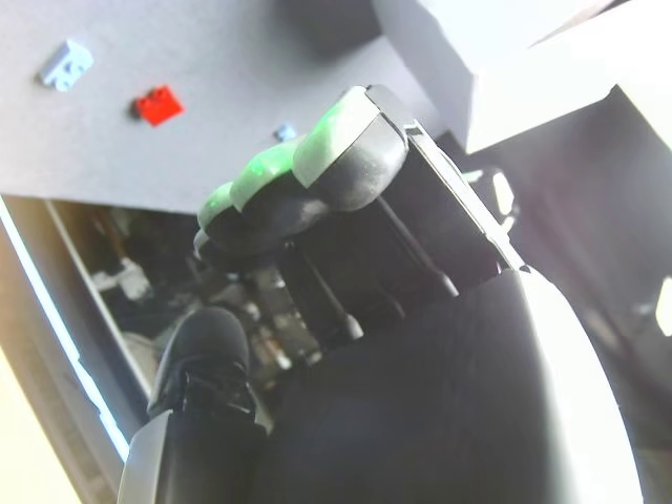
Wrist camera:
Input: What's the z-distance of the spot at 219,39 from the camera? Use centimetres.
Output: 28.0 cm.
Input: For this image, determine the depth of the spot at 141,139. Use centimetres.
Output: 32.7 cm.
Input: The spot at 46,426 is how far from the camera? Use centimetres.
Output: 39.8 cm.
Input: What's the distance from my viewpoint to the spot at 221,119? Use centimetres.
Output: 36.4 cm.
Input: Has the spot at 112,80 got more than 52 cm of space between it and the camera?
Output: No.
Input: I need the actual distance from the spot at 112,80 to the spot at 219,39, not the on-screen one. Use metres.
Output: 0.089 m.
